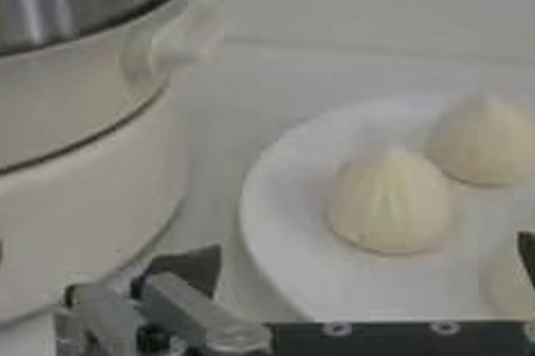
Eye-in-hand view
Could you estimate how far the baozi at [395, 200] is from the camera?
=> 45 centimeters.
Would a ruler show the baozi at [395, 200] as wider than 4 centimeters?
=> Yes.
Please estimate how far the baozi at [395, 200] lies from the plate at [291, 218].
=> 7 centimeters.
Estimate how far from the lens the plate at [291, 218] is.
=> 46 centimeters.
